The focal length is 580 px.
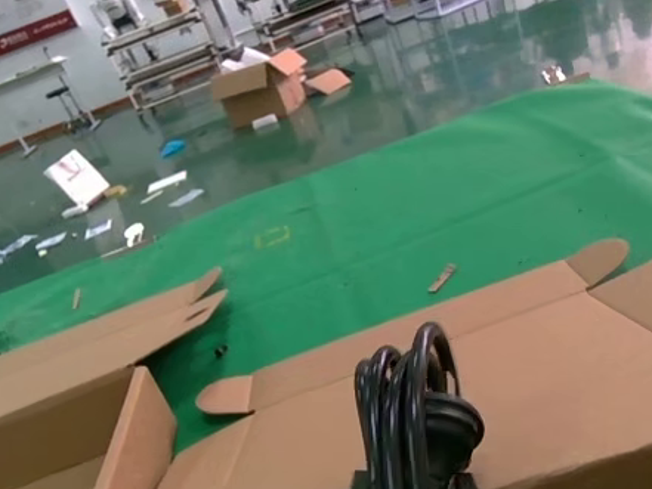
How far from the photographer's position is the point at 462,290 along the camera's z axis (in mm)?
418

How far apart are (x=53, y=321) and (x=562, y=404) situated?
0.565 metres

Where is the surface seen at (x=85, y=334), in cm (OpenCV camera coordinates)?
(-23.4, 8.9, 58.3)

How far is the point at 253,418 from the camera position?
366 mm

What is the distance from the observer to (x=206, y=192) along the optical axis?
345.1 cm

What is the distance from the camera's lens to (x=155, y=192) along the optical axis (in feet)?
12.336

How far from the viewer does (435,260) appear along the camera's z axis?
1.535 ft

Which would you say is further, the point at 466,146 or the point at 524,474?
the point at 466,146

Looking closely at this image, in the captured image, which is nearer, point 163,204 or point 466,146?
point 466,146

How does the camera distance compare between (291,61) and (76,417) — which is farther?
(291,61)

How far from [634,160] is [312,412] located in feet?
1.186

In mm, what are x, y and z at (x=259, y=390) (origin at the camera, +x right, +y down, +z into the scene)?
(-45, 100, 394)

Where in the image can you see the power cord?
(408, 407)

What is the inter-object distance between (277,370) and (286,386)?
26 millimetres

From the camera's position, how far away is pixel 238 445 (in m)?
0.340

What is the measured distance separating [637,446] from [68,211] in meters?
4.262

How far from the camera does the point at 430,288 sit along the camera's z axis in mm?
433

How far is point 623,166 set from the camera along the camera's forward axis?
487 millimetres
